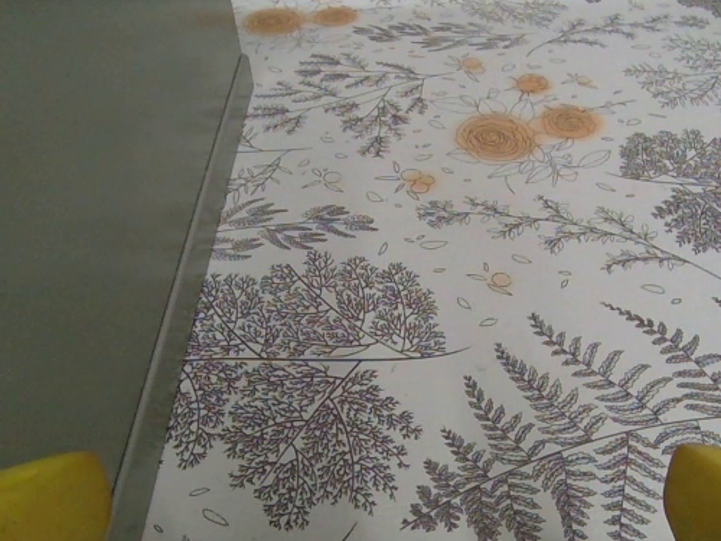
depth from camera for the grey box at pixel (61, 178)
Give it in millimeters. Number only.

133

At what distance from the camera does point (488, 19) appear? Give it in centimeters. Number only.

36.2

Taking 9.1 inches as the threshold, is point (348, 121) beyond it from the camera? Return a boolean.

True

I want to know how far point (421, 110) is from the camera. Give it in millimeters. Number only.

299

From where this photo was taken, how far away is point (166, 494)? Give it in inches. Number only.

6.8

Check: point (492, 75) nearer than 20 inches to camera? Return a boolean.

True

